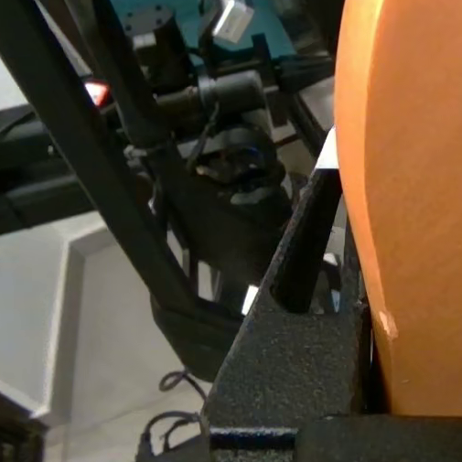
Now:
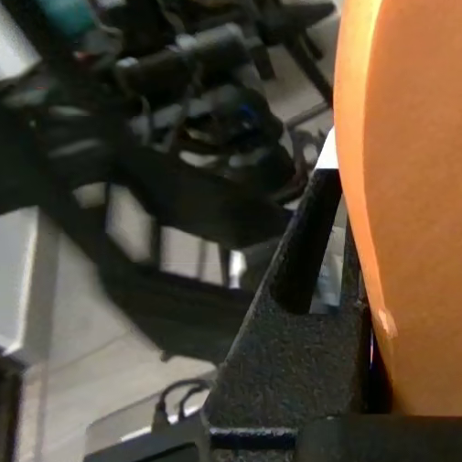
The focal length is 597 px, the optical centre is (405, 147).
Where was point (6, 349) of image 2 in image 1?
[34, 412]
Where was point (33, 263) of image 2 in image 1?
[58, 326]
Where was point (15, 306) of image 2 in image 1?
[42, 368]
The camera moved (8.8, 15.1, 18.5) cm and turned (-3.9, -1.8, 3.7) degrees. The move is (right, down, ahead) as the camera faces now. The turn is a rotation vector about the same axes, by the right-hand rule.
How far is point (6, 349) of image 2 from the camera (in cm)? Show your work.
In image 1: (34, 412)
Lens distortion: too large to triangulate
Depth by eye: about 144.2 cm
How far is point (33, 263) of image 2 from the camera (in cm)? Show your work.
In image 1: (58, 326)
Lens distortion: small
Corrected for the turn = (58, 326) rotated by (3.9, 1.8, -3.7) degrees = (99, 300)
Shift in x = 99 - 33 = 66 px
Pixels from centre = 99 - 405 = -306 px
Depth = (focal length * move right - pixels from centre * move ahead) / shift = (597 * 8.8 - (-306) * 18.5) / 66 = (5253.6 - (-5661)) / 66 = 10914.6 / 66 = 165.4 cm
